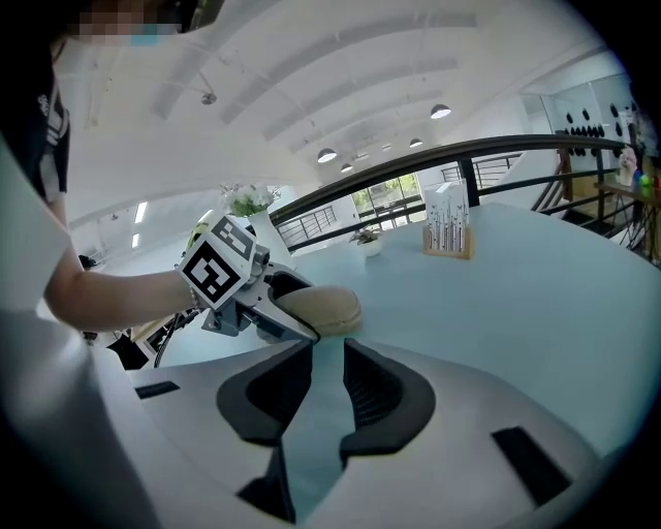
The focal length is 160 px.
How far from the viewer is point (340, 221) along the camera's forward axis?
6475 millimetres

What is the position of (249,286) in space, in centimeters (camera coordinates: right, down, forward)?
(-9.8, 3.3, 17.6)

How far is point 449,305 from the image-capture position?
0.175 meters

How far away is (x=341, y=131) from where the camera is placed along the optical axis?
13.519 ft

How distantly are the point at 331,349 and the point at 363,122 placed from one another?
229.21 inches

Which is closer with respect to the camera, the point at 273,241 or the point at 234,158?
the point at 273,241

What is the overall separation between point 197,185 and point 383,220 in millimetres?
3343

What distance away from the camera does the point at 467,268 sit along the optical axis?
21.8cm

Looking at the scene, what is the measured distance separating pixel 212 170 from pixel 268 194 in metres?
3.329

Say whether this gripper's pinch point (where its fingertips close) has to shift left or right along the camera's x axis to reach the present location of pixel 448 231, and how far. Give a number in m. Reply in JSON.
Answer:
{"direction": "right", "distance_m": 0.243}

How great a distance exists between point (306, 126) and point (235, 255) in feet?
16.495

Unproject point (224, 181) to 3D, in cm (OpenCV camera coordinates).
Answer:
(-225.0, -167.4, 274.2)

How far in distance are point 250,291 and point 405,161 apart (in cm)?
72.2

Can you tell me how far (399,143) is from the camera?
4.675 m

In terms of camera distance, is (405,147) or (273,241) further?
(405,147)

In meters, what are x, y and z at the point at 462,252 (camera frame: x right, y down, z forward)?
(0.250, -0.014, 0.244)

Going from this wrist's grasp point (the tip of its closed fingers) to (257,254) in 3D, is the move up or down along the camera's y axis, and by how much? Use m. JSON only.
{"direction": "up", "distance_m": 0.060}

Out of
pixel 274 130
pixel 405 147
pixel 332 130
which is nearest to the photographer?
pixel 274 130

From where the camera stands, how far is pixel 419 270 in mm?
275

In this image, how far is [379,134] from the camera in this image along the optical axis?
14.641 feet

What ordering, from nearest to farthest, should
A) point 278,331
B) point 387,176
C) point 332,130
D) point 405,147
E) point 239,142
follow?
point 278,331 → point 387,176 → point 239,142 → point 332,130 → point 405,147

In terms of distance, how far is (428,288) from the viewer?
223 mm

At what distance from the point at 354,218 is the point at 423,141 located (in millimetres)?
4128

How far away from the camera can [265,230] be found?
1.714 feet

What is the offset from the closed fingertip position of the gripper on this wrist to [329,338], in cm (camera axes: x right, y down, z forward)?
(0.7, 6.2, 10.6)

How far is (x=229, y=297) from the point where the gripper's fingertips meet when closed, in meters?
0.106

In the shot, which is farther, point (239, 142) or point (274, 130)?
point (274, 130)
